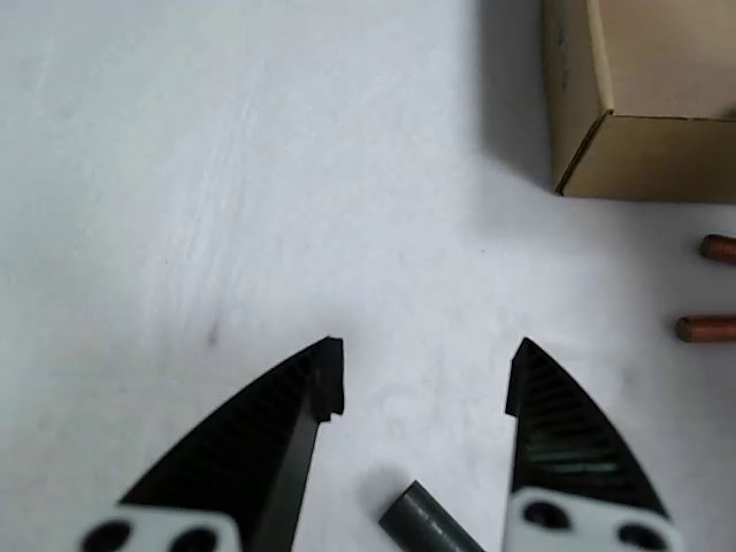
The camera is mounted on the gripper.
Not the pixel distance, the real one: how far is the bench at column 230, row 174 from the black sleeve at column 423, row 521?
0.16 meters
Not the pixel distance, the real one: how far is pixel column 511, row 447 from pixel column 636, row 412?
0.05 meters
Not the pixel distance, the real one: how far is pixel column 539, row 246 from pixel column 305, row 127?
0.12 meters
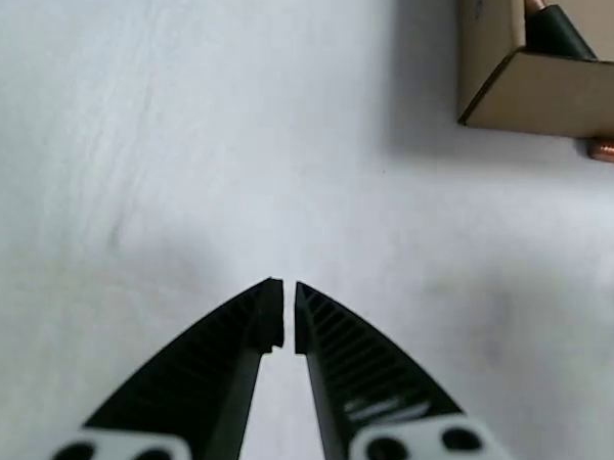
Not the pixel distance, the real one: how far is pixel column 507, row 398 from the box at column 552, row 89?
0.11 meters
Not the pixel distance, the real one: how far is pixel column 490, row 146 from pixel column 96, row 294?
0.17 meters
Not the pixel distance, the real one: how far is pixel column 600, row 335 from pixel column 401, row 77?
0.13 meters
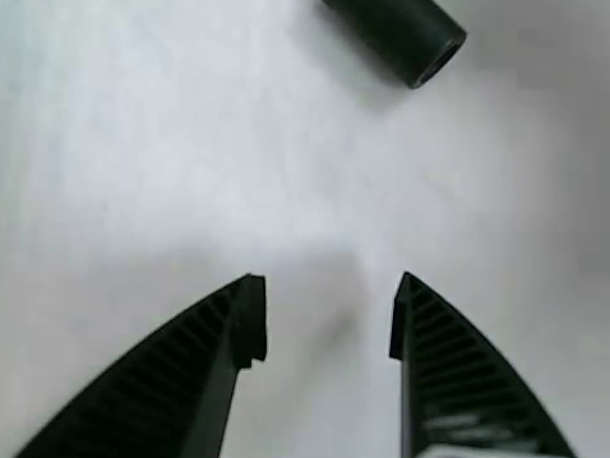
Not the pixel distance, the real one: how far is pixel column 262, row 44 from the black sleeve at column 392, row 13?
0.03 meters
Not the pixel distance, the real one: how far is pixel column 583, row 263 from pixel column 573, row 138?
0.03 meters
Not the pixel distance, the real one: how far is pixel column 516, row 392 from pixel column 128, row 102?
0.11 meters
